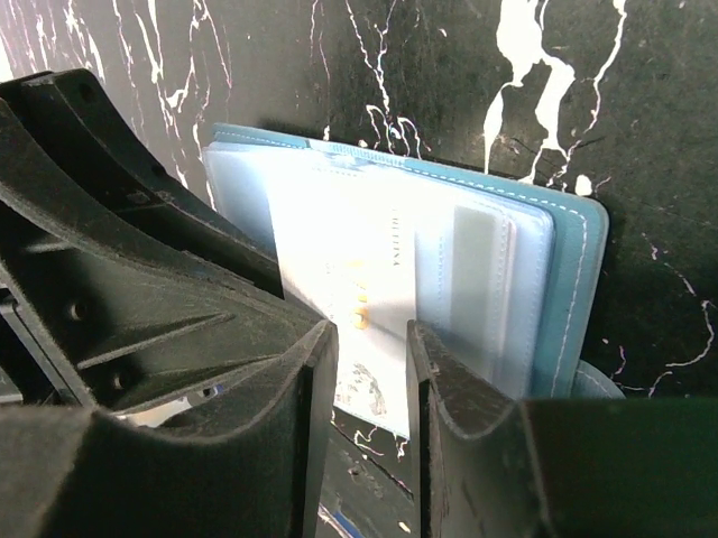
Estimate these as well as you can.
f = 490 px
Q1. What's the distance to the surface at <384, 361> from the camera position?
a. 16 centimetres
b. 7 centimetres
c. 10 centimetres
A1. a

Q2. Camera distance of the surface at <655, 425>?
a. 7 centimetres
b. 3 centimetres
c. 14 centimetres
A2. b

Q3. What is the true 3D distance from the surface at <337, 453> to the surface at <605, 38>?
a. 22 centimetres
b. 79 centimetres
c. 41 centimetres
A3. a

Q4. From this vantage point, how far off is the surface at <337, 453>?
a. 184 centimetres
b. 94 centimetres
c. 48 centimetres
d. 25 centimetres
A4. d

